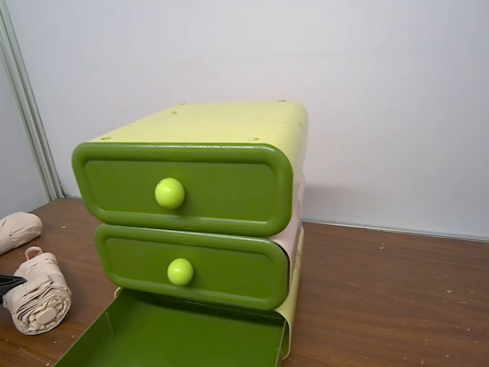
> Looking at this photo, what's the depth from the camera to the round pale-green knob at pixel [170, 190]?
251 mm.
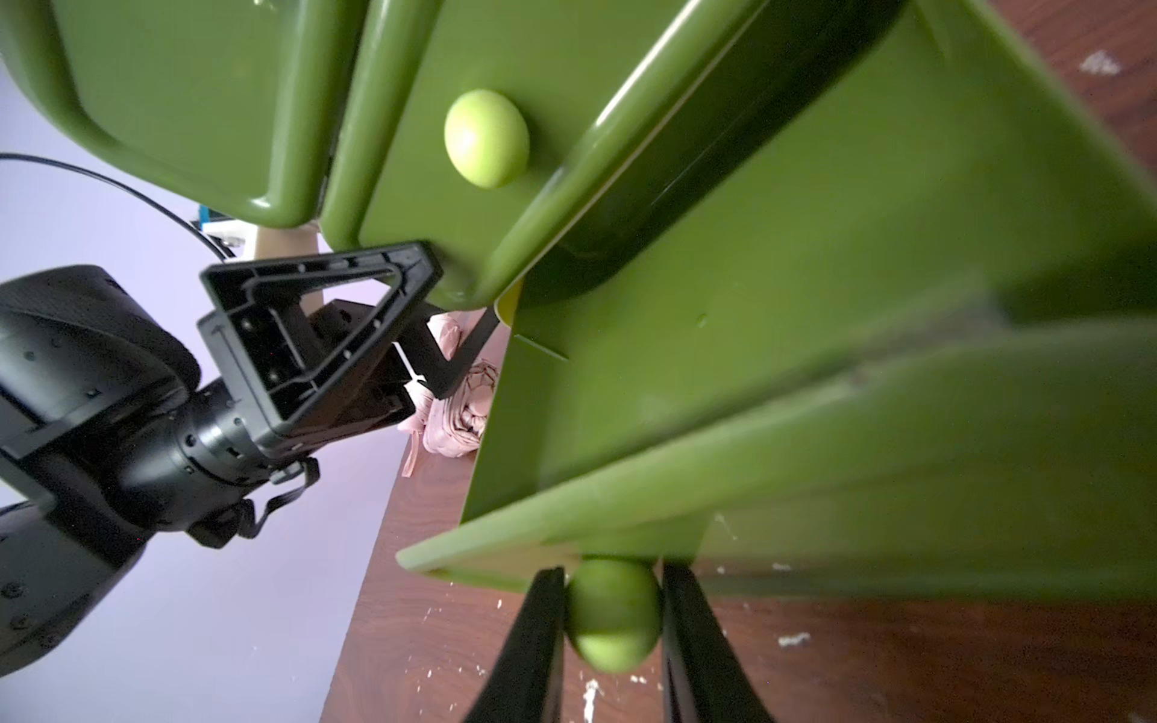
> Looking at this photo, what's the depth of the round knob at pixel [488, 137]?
107 mm.
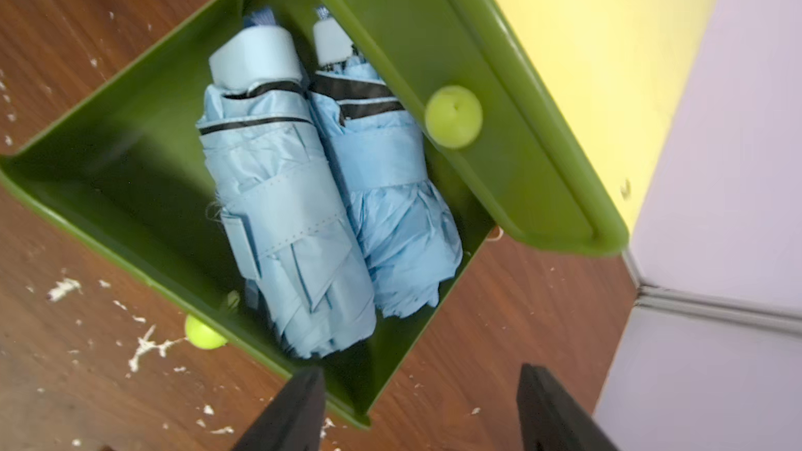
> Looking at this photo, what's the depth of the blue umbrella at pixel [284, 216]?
172 mm.
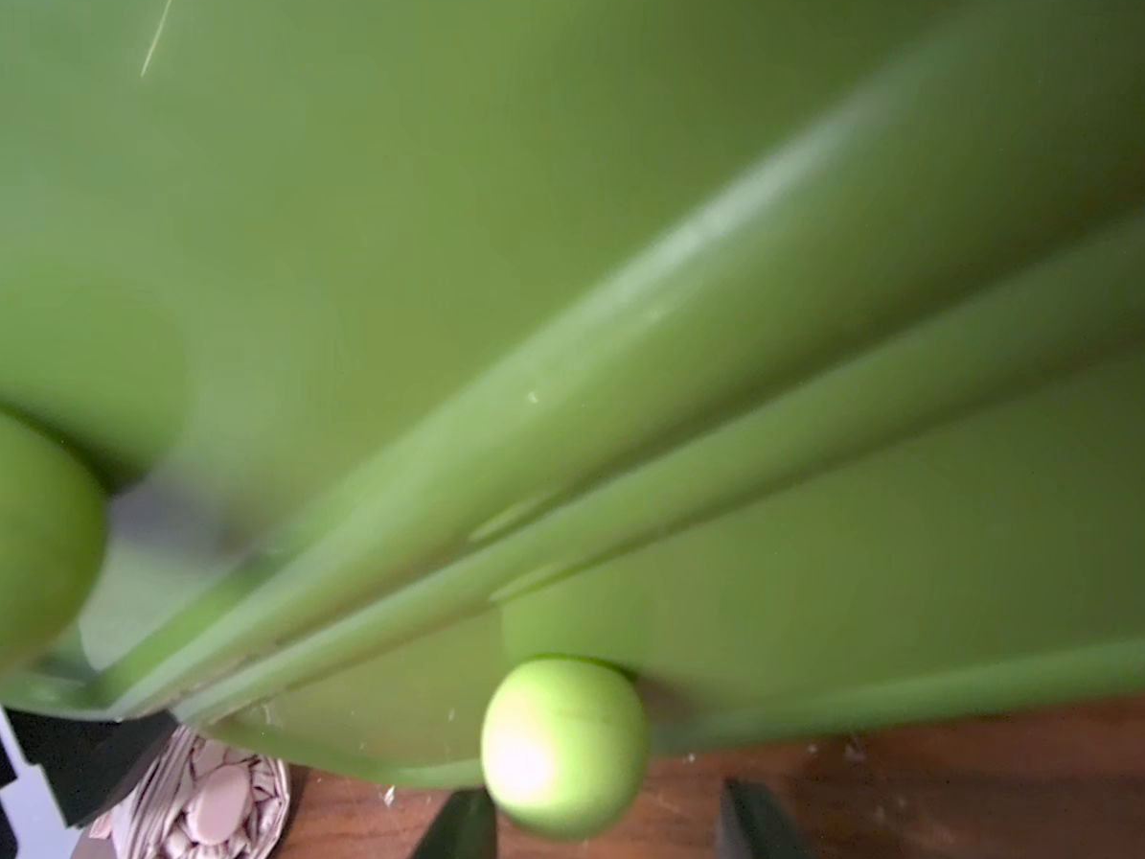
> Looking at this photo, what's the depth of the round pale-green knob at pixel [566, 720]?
80 mm.
